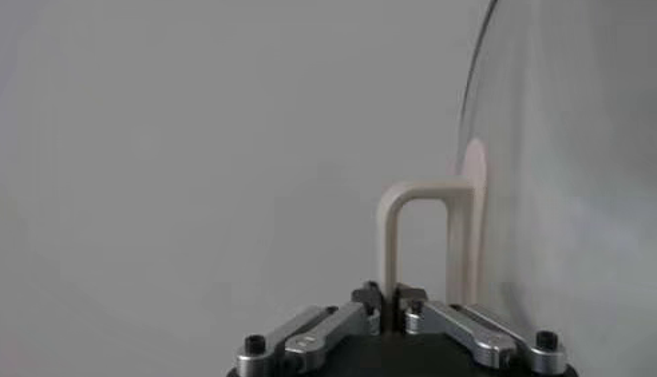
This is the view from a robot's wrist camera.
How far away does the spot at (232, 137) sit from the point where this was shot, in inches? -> 22.4
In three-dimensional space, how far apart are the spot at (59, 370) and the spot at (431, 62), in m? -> 0.680
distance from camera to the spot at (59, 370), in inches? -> 26.3
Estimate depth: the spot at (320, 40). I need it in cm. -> 53.4
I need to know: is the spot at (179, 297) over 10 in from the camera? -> yes
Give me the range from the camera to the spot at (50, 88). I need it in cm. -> 57.2
